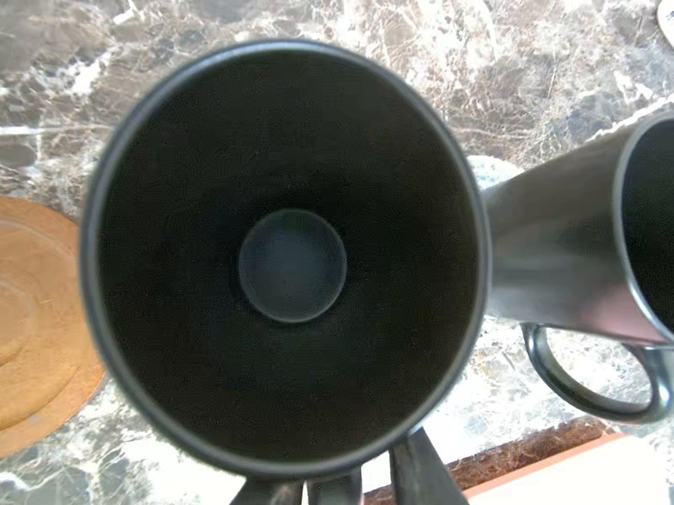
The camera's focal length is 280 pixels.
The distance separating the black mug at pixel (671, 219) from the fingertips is 16.6 cm.
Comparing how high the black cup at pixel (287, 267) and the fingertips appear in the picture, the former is higher.
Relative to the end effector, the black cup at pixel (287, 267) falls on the left.
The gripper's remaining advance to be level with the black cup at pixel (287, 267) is 6.7 cm.
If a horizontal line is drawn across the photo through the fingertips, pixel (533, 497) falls below it.
